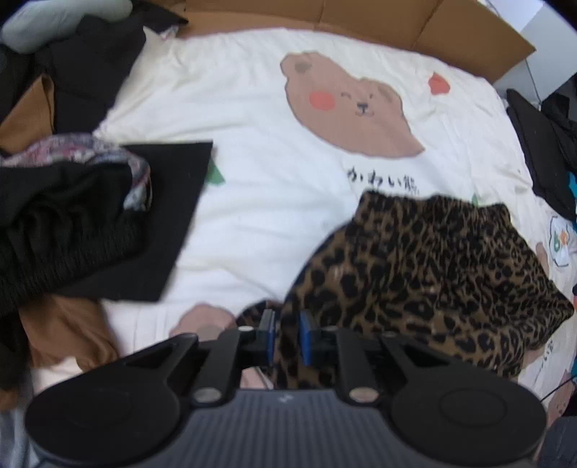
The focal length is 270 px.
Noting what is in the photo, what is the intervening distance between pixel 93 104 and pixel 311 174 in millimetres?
301

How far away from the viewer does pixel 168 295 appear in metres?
0.25

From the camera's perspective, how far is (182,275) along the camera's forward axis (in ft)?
0.82

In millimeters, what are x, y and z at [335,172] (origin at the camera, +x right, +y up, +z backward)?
(56, 94, -297)

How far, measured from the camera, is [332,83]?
0.33 m

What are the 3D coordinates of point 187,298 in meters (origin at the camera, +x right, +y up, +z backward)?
(-0.098, -0.044, -0.248)

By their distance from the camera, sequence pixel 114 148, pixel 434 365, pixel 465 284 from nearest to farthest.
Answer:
pixel 434 365 → pixel 114 148 → pixel 465 284

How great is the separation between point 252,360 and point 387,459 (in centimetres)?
6.4

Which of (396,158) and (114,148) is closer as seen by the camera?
(114,148)

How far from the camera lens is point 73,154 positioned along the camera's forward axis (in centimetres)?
19.2

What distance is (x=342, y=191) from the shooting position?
0.961 feet

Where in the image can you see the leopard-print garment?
(414, 281)

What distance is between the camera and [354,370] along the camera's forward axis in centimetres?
6.9

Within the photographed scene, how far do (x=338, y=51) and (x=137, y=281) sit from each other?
17.98 inches

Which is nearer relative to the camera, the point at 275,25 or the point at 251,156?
the point at 251,156

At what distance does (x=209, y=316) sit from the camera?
24.6 centimetres

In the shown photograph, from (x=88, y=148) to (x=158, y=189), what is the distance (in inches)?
3.73

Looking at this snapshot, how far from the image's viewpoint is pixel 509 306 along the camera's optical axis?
11.28 inches
